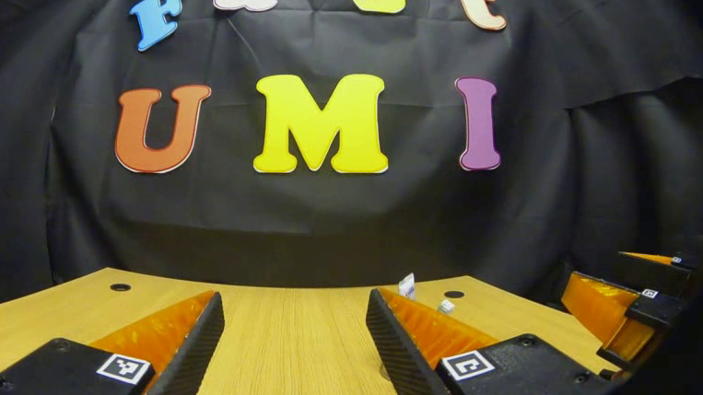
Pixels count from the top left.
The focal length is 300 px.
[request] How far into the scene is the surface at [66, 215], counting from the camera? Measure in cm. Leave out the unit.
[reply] 43.7
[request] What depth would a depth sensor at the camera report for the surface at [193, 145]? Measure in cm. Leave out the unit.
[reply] 49.0
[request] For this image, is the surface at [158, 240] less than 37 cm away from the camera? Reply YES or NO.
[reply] NO
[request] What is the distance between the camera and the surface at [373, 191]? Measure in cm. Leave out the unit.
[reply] 51.5
